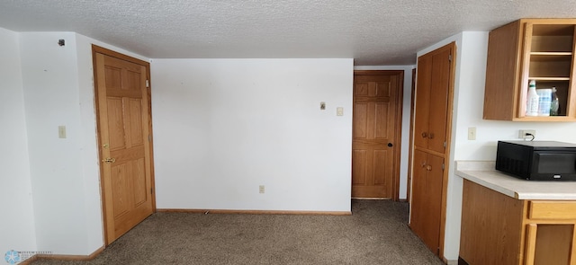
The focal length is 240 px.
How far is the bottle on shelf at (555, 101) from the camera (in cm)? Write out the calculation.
Opposite edges: (555, 86), (552, 116)
Physical size ≈ 22.0 cm
Size in the image = √((555 - 552)² + (116 - 86)²) = 30 px
Distance = focal length · physical size / size in the image = 240 · 22.0 / 30 = 176.0 cm
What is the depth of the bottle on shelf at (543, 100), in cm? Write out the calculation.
Opposite edges: (544, 88), (545, 116)
Physical size ≈ 20.5 cm
Size in the image = √((545 - 544)² + (116 - 88)²) = 28 px
Distance = focal length · physical size / size in the image = 240 · 20.5 / 28 = 175.7 cm
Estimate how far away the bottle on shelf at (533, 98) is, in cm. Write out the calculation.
Opposite edges: (533, 80), (531, 116)
Physical size ≈ 26.7 cm
Size in the image = √((533 - 531)² + (116 - 80)²) = 36 px
Distance = focal length · physical size / size in the image = 240 · 26.7 / 36 = 178.0 cm
